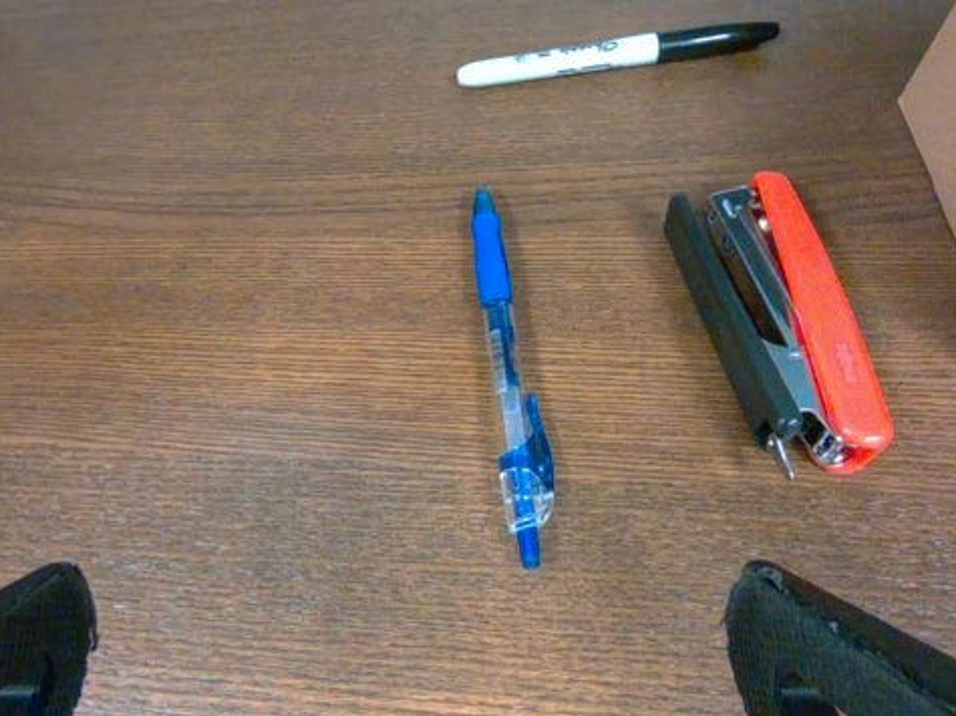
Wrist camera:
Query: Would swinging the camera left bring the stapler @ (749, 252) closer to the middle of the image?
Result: no
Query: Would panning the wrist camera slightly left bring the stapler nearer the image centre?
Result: no
